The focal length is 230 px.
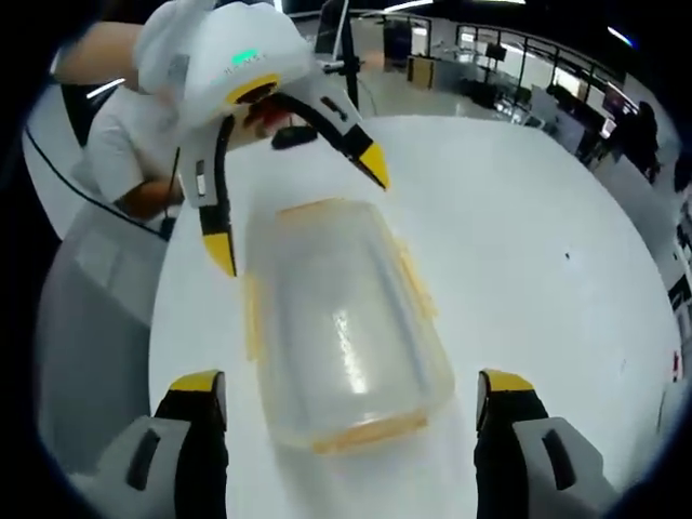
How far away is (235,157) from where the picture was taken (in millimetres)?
417

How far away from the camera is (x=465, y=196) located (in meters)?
0.300

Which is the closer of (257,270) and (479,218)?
(257,270)

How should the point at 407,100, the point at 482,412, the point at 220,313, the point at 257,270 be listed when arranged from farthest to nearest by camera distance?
the point at 407,100
the point at 257,270
the point at 220,313
the point at 482,412

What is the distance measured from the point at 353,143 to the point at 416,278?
14.2 cm

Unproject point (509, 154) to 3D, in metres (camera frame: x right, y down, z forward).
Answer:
(0.379, -0.266, 0.396)

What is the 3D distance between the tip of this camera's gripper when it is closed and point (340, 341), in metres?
0.070

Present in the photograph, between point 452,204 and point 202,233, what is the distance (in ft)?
0.973

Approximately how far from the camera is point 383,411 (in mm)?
157

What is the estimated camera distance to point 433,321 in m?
0.199

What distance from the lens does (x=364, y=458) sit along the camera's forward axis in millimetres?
134

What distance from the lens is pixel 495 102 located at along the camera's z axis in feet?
8.839

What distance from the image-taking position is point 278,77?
71mm

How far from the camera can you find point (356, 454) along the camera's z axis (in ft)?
0.447

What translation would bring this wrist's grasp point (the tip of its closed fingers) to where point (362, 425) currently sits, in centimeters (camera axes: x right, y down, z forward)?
(-0.1, 7.2, 2.3)

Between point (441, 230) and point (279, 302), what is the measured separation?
0.202 meters

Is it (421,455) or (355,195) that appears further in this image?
(355,195)

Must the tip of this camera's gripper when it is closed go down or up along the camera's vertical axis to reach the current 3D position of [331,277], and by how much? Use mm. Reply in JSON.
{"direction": "up", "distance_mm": 44}

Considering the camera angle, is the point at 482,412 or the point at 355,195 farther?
the point at 355,195

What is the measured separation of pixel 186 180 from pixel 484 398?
0.214 meters

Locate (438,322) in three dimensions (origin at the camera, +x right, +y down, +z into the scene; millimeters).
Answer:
(82, 52, 197)

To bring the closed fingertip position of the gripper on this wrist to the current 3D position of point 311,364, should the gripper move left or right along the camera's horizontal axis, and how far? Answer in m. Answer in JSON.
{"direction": "left", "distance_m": 0.044}

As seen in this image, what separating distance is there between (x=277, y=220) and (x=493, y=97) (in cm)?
466.9

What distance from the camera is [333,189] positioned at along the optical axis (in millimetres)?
314

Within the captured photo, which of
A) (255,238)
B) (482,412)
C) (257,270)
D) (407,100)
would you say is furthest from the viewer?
(407,100)

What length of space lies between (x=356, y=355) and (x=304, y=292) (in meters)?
0.080

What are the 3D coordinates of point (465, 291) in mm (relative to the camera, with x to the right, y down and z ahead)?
(119, 26, 213)
